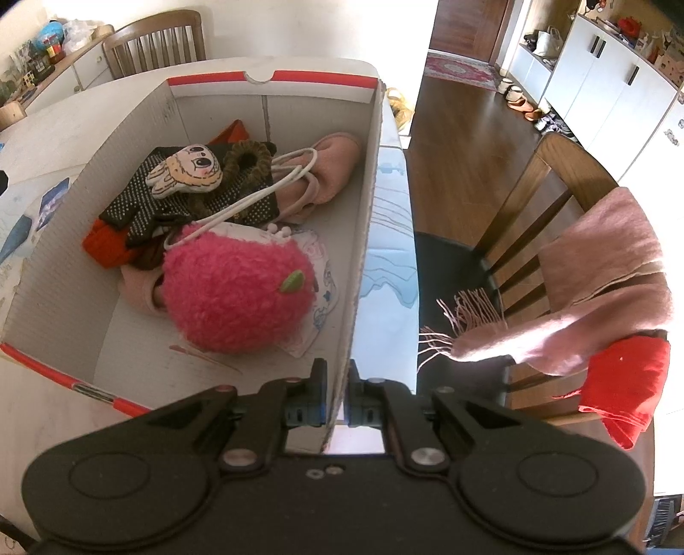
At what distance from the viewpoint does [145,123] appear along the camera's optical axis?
220 millimetres

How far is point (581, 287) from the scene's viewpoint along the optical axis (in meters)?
0.37

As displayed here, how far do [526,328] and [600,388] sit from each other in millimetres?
178

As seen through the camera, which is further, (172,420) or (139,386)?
(139,386)

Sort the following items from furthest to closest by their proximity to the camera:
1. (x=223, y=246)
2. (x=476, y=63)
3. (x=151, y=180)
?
(x=476, y=63) > (x=151, y=180) > (x=223, y=246)

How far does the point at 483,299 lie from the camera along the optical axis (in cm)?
60.6

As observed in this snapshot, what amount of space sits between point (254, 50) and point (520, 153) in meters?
1.53

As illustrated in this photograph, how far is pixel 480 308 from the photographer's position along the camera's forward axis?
595 millimetres

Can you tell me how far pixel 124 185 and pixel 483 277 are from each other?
2.130ft

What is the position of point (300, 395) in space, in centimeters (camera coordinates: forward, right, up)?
(9.7, -1.2, -3.2)

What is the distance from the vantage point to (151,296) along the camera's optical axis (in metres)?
0.21

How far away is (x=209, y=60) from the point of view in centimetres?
45.2

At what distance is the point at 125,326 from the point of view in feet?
0.73

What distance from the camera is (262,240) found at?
0.18 m

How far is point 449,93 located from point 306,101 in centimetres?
212.2

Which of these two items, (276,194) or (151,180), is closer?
(151,180)

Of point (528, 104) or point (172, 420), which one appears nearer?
point (172, 420)

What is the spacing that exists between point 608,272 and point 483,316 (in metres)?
0.29

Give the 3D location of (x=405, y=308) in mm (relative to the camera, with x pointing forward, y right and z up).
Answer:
(253, 54, -12)

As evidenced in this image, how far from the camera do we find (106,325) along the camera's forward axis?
0.22 m

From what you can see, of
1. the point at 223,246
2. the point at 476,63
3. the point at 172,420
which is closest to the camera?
the point at 172,420

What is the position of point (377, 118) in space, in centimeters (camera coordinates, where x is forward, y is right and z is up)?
(19.2, 2.7, 11.9)
